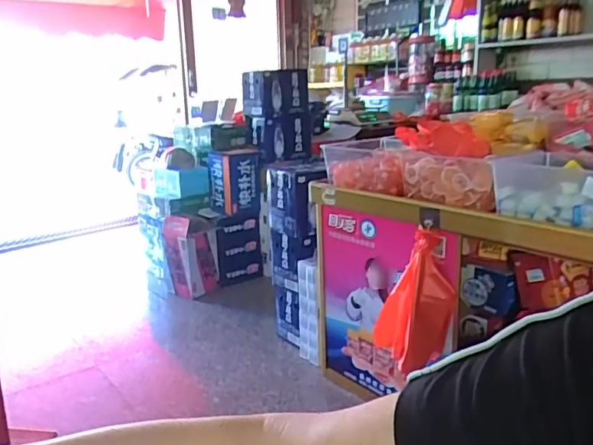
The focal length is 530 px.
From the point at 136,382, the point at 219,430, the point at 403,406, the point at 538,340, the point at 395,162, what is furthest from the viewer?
the point at 136,382

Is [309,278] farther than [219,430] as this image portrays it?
Yes

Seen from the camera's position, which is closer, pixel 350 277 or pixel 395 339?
pixel 395 339

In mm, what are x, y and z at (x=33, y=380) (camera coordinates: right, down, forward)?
(-1091, 657, 2148)

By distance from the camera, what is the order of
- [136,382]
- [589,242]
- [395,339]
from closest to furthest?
[589,242] → [395,339] → [136,382]

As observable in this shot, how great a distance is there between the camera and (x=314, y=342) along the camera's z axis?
2.156 metres

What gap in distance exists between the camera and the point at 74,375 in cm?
215.8

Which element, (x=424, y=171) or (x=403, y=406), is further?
(x=424, y=171)

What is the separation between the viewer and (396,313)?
1530 mm

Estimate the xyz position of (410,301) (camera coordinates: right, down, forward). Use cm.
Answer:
(32.3, 22.6, 151.4)

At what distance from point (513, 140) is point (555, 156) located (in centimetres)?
16.9

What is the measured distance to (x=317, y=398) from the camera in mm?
1947

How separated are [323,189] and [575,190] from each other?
2.708 ft

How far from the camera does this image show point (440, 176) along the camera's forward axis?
5.204ft

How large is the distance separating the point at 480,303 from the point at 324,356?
0.741 metres

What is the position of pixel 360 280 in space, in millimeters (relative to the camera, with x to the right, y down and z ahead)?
(221, 201, 1841)

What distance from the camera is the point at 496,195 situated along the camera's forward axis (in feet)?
4.666

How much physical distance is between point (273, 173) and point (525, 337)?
1901 mm

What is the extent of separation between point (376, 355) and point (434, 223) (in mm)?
554

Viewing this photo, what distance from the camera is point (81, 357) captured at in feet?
7.558

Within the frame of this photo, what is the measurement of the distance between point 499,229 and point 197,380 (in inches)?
50.53

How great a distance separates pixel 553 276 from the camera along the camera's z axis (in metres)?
1.973

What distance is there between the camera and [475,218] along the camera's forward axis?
1414 mm
